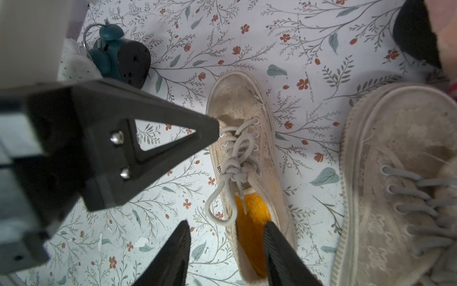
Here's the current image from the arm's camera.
The sideways direction that takes the gripper away from the teal clock at (108, 56) is right.
the teal clock at (108, 56) is the destination; in depth from the camera, the orange insole at (249, 217) goes farther
To reach the teal clock at (108, 56), the orange insole at (249, 217) would have to move horizontally in the image, toward the left.
Vertical direction in the photo, the orange insole at (249, 217) to the teal clock at (108, 56): up.
